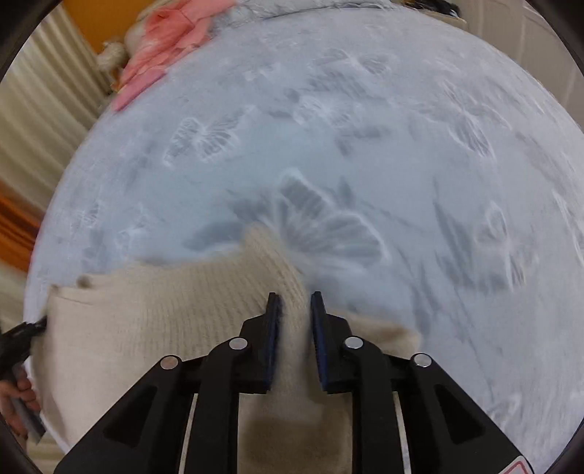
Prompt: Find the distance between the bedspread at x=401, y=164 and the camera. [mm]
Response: Around 168 mm

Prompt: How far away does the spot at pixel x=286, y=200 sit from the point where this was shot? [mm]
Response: Around 178 mm

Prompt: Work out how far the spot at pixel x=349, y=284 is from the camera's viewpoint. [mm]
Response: Around 141 mm

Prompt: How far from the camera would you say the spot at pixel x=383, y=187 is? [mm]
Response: Around 163 mm

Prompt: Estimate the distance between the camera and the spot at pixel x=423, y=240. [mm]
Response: Around 140 mm

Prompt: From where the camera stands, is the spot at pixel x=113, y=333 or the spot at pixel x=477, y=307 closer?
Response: The spot at pixel x=477, y=307

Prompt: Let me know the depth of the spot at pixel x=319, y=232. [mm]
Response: Around 161 mm

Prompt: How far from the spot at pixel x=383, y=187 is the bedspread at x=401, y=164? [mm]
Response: Around 33 mm

